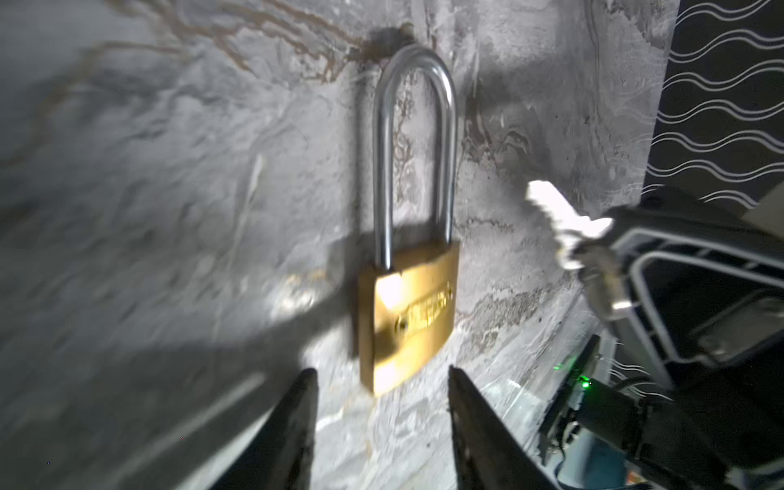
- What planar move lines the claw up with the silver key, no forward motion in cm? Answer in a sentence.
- The gripper is lined up with the silver key once it moves 6.6 cm to the right and 4.6 cm up.
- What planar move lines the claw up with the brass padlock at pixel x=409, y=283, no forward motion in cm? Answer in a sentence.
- The gripper is lined up with the brass padlock once it moves 1.0 cm to the right and 2.5 cm up.
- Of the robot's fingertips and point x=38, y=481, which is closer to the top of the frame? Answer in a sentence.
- The robot's fingertips are nearer the top of the frame than point x=38, y=481.
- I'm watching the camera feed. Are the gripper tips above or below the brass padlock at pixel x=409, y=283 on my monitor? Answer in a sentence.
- In the 2D image, the gripper tips are below the brass padlock at pixel x=409, y=283.
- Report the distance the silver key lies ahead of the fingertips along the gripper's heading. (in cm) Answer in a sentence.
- Along where the gripper points, the separation between its tips and the silver key is 2.1 cm.
